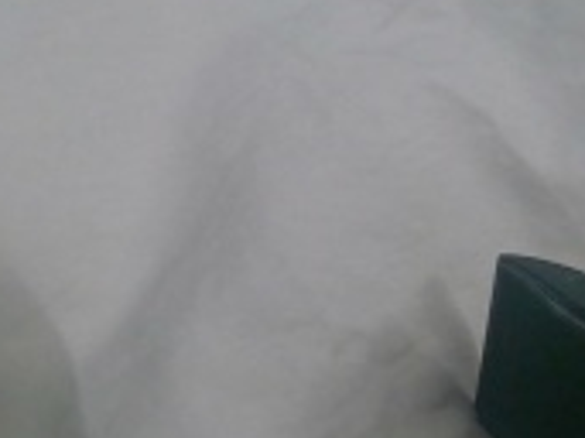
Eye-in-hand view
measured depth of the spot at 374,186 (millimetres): 106
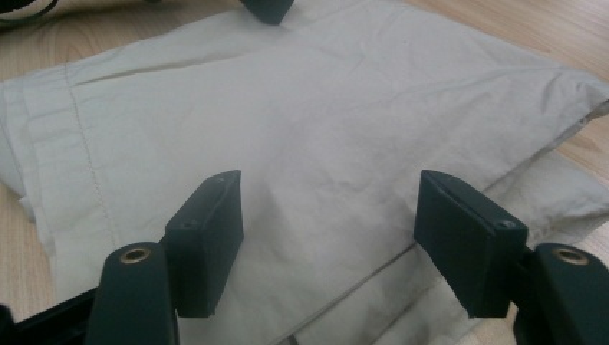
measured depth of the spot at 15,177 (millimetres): 130
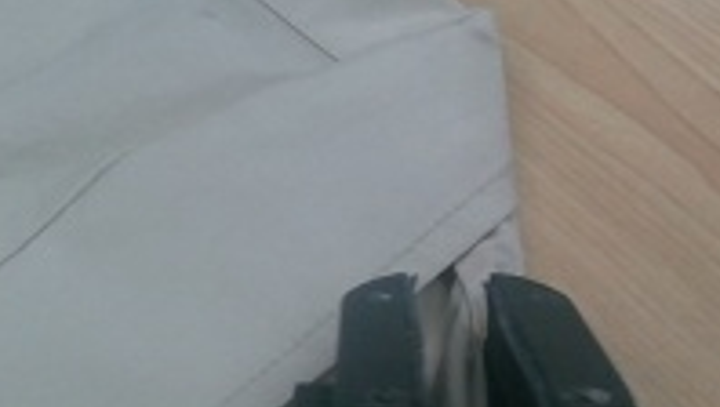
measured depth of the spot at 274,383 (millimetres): 88
